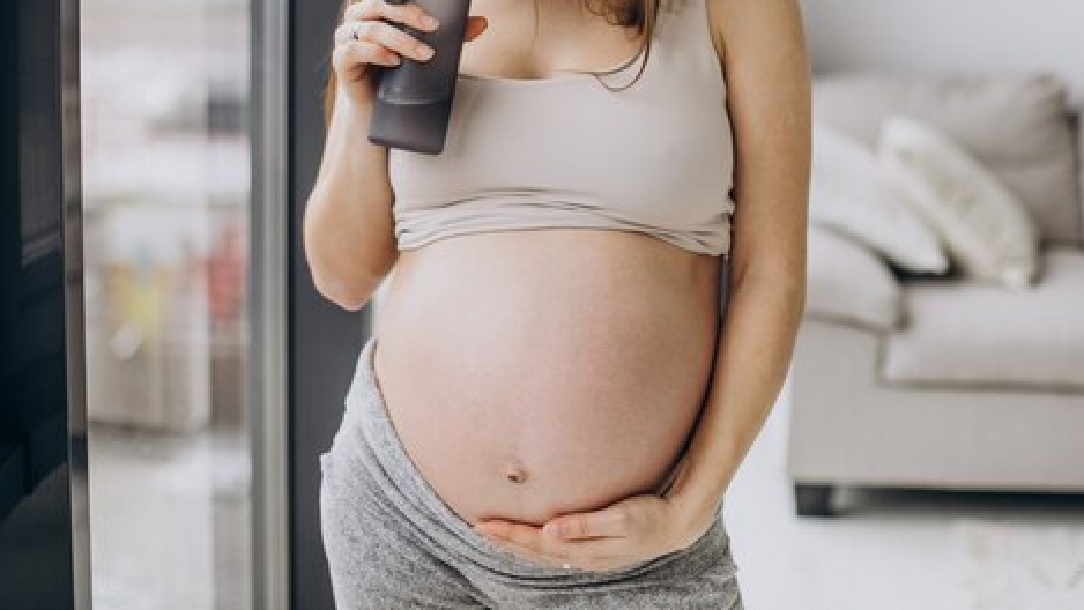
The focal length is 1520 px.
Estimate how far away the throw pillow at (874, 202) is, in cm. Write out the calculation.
Endpoints: (816, 122), (946, 273)
Physical size ~ 42.5 cm
Size in the image = sqrt((946 - 816)**2 + (273 - 122)**2) = 199 px
Depth = focal length * physical size / size in the image = 1520 * 42.5 / 199 = 324.6 cm
